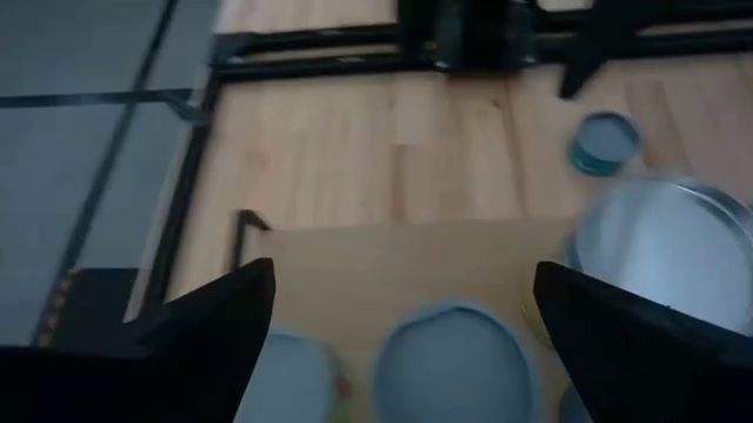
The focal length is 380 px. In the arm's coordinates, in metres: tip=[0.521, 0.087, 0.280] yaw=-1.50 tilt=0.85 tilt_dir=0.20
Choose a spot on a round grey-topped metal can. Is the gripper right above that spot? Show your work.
Round grey-topped metal can: at (662, 241)
Where the gripper would land: (428, 346)
Offset right in the image ≈ 0.094 m
Offset up in the image ≈ 0.024 m
Image right, in the arm's axes = (cos(yaw), sin(yaw)) = (cos(-1.50), sin(-1.50)) = (0.071, -0.997)
Image up, in the arm's axes = (-sin(yaw), cos(yaw)) = (0.997, 0.071)
Move = offset right × image right + offset up × image up = 0.094 × (0.071, -0.997) + 0.024 × (0.997, 0.071) = (0.031, -0.092) m
Target = tip + move = (0.521, 0.087) + (0.031, -0.092) = (0.552, -0.005) m
Length of the move = √(0.031² + (-0.092)²) = 0.097 m
Lined up (within 0.02 m)? 0.097 ≥ 0.02, so no
